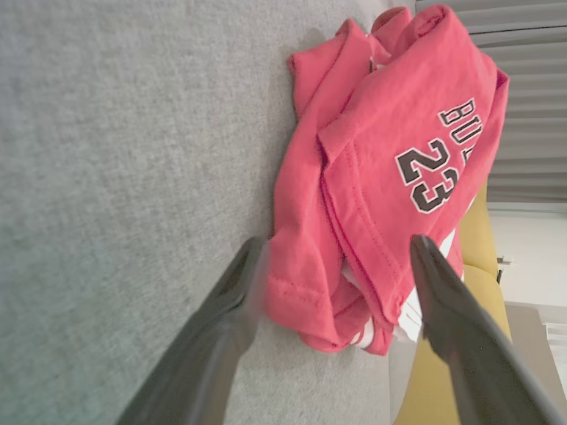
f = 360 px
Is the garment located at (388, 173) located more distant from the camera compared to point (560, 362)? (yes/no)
No.
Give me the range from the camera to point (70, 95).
Seen from the camera, point (70, 95) lies at a depth of 9.4 centimeters.
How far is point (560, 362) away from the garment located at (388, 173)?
A string stretched from point (560, 362) to the garment located at (388, 173) would measure 215.6 centimeters.
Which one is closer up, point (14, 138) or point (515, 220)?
Comparing point (14, 138) and point (515, 220), the smaller distance from the camera belongs to point (14, 138).
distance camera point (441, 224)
From the viewpoint of this photo, point (441, 224) is 19.9 centimeters away.
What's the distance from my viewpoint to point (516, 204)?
Relative to the camera, point (516, 204) sits at a depth of 321.4 centimeters.
